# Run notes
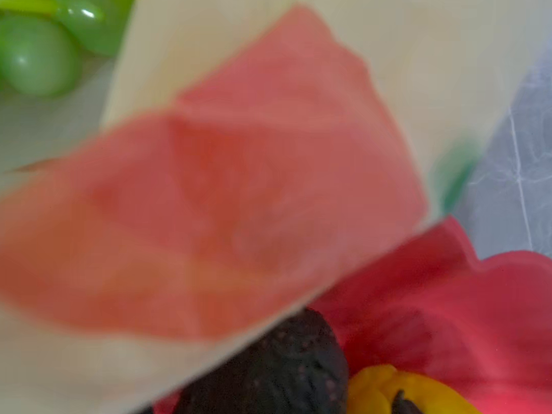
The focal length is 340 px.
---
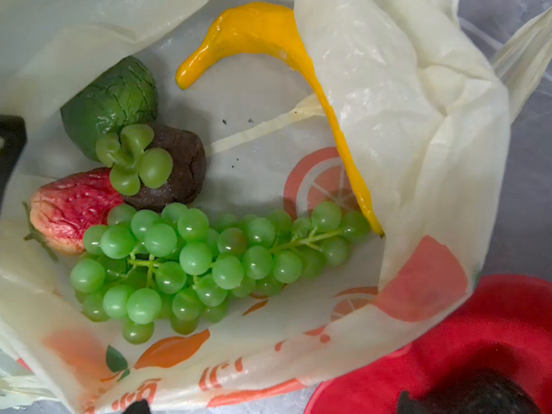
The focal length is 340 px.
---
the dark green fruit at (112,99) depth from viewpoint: 22.6 cm
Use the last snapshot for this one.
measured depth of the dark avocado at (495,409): 15.7 cm
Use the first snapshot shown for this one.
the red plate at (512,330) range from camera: 13.0 cm
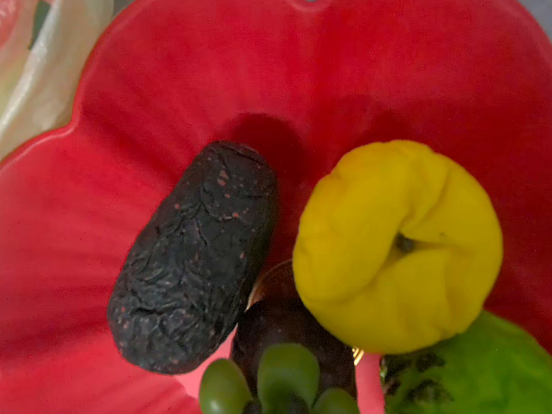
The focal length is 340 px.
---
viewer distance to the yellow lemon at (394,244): 9.8 cm
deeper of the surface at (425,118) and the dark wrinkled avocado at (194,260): the surface at (425,118)
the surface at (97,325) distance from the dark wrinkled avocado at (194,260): 6.9 cm
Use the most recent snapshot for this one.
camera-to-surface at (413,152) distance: 9.8 cm
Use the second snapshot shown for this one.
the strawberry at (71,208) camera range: 22.5 cm
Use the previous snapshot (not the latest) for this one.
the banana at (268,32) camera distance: 23.4 cm
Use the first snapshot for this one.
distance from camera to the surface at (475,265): 10.0 cm
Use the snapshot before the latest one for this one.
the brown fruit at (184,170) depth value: 21.7 cm
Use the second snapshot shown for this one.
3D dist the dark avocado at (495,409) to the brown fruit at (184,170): 20.3 cm
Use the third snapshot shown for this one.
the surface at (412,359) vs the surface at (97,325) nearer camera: the surface at (412,359)
